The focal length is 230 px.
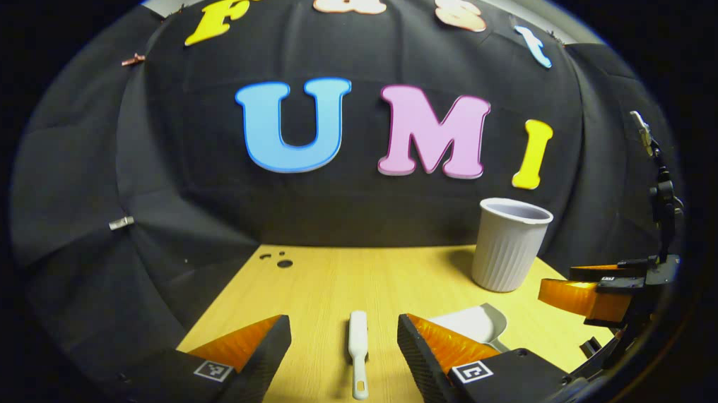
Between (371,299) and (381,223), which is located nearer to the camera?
(371,299)

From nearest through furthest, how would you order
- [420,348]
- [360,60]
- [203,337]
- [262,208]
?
[420,348] → [203,337] → [360,60] → [262,208]

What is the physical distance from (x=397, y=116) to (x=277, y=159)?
38.0 cm

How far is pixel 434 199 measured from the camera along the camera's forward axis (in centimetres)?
73.0

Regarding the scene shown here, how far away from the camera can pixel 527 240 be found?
447 mm

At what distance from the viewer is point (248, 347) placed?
0.090 metres

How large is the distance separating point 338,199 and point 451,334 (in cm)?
62.7

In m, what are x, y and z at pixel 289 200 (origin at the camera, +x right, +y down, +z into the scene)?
(-0.224, -0.007, 0.706)

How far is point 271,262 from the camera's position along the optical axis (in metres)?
0.719

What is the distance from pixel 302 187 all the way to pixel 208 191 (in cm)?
34.8

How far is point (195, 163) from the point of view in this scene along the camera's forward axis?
0.602 metres

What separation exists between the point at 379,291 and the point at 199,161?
2.393ft

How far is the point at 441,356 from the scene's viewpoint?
0.288 feet

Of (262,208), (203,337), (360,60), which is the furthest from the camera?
(262,208)

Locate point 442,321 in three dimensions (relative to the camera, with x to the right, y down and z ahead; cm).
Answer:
(20.3, 31.2, 43.3)

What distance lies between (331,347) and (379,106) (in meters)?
0.695

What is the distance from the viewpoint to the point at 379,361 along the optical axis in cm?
32.8

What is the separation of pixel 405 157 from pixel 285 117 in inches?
14.78

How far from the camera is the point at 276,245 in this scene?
0.842m

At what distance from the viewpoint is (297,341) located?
1.233 ft

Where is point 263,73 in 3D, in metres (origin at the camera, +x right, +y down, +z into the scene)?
(-0.258, -0.420, 0.503)

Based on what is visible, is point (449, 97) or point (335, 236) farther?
point (335, 236)

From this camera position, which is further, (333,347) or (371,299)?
(371,299)
